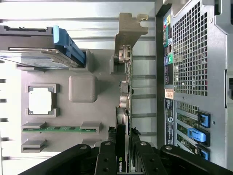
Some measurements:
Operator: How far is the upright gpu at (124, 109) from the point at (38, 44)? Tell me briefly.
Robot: Looks like 10.7 centimeters.
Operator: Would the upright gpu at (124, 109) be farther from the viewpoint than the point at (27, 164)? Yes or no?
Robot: no
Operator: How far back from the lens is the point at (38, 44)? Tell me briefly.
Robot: Roughly 13.6 centimeters.
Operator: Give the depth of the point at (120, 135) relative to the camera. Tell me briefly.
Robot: 13.5 centimeters, roughly.
